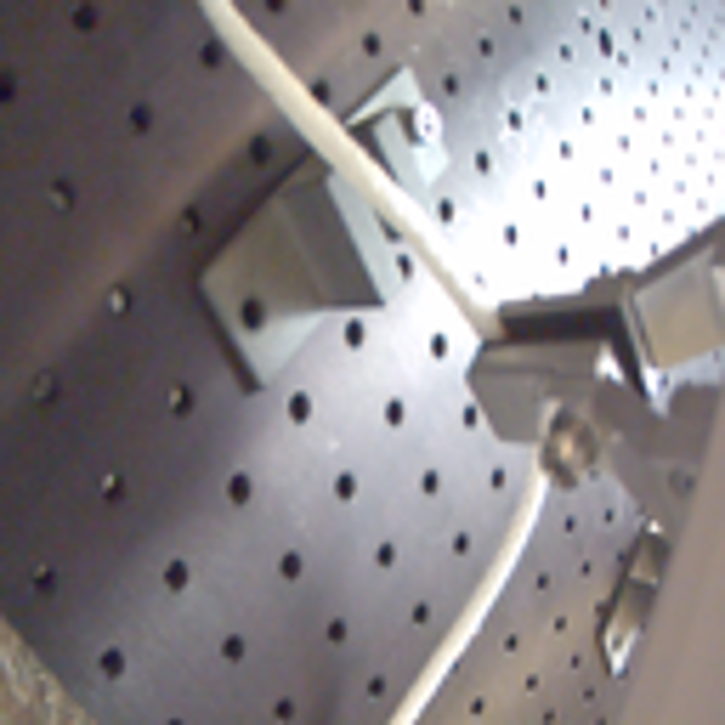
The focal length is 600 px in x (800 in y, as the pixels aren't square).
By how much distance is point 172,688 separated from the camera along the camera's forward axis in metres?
0.147

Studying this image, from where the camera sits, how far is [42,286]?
12.5cm

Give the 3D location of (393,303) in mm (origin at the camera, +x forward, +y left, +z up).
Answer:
(188, -8, 15)

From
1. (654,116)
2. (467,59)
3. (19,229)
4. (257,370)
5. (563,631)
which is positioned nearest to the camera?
(19,229)

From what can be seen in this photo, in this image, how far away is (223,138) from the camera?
0.495 ft

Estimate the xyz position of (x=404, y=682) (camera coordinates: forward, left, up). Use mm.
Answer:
(198, -13, -83)

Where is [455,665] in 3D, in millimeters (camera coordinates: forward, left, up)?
(214, -33, -85)

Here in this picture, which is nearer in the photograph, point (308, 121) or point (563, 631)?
point (308, 121)

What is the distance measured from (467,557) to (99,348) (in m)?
0.141

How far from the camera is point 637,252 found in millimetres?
284

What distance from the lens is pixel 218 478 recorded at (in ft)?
0.505

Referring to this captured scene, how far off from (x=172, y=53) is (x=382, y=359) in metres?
0.093

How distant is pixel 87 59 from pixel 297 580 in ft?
0.400

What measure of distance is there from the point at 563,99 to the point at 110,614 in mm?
228

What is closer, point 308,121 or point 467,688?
point 308,121

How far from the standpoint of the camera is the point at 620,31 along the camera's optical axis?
0.273m

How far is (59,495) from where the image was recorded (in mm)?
129

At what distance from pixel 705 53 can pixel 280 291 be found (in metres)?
0.360

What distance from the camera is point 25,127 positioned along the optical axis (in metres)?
0.120

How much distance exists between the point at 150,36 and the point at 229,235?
0.148 feet

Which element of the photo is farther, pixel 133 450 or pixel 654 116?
pixel 654 116

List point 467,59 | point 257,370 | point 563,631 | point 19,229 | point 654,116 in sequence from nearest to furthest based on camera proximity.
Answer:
1. point 19,229
2. point 257,370
3. point 467,59
4. point 563,631
5. point 654,116

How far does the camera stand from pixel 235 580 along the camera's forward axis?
15.8cm
